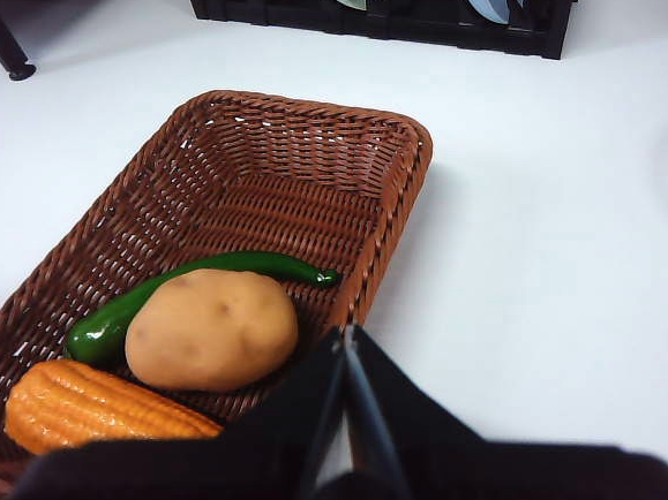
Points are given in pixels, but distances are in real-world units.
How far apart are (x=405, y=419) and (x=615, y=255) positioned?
31.3 cm

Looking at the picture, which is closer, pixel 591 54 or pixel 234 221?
pixel 234 221

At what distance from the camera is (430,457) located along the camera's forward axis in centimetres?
5.8

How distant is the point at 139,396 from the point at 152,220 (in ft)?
0.44

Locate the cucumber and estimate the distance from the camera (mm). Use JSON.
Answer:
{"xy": [102, 331], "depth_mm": 293}

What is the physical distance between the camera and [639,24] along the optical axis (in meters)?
0.50

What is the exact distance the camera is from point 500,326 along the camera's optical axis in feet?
1.05

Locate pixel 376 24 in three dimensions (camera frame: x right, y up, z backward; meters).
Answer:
(0.043, 0.225, -0.515)

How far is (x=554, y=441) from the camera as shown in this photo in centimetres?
27.4

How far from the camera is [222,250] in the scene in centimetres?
36.5

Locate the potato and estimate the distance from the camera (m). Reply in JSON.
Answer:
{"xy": [212, 330], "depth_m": 0.261}

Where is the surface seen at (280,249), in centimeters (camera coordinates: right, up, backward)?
(-3.7, 0.0, -36.1)

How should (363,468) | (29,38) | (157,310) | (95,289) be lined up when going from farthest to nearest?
(29,38), (95,289), (157,310), (363,468)

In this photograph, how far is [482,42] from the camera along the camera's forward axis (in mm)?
488

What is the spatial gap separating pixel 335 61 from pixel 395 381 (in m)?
0.47

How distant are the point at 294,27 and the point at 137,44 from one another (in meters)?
0.17

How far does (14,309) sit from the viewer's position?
285mm

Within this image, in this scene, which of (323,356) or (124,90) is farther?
(124,90)

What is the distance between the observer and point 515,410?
289 millimetres

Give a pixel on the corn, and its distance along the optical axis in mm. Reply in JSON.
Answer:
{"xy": [96, 408], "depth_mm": 255}
